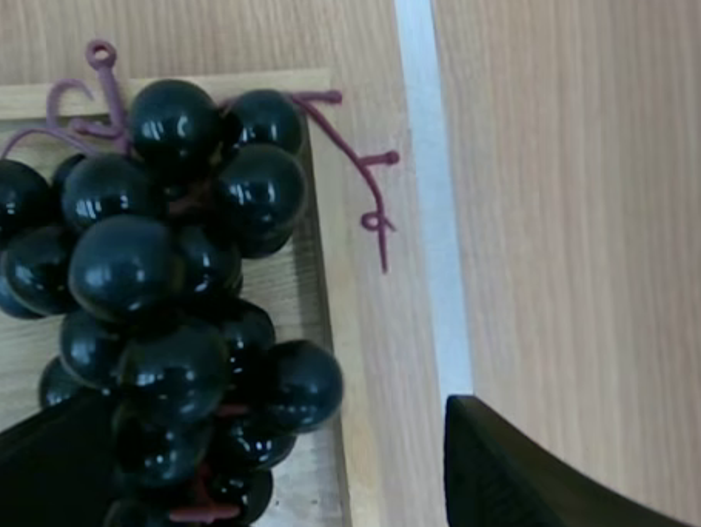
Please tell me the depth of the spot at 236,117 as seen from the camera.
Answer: Looks like 13.5cm.
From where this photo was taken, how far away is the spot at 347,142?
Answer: Close to 18.6cm.
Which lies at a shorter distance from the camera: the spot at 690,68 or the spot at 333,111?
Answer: Looks like the spot at 333,111.
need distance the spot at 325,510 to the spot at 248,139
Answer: Looks like 11.6cm.
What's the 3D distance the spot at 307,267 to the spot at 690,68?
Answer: About 15.7cm.
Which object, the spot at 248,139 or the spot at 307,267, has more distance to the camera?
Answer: The spot at 307,267 is further away.
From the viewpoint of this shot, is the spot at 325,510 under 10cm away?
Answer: no
